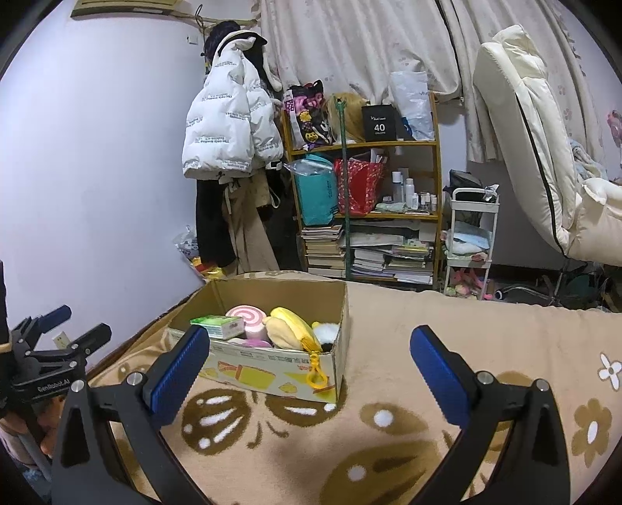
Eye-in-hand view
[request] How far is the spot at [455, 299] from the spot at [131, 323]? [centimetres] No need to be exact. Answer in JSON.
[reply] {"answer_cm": 141}
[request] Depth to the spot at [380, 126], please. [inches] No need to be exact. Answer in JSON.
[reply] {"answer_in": 35}
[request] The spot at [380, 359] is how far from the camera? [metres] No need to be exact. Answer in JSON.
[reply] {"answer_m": 0.35}
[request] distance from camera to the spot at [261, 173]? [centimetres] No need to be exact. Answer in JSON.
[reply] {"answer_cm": 116}
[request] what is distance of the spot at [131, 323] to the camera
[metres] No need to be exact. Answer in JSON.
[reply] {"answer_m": 0.99}
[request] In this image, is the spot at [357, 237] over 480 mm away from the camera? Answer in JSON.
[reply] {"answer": true}
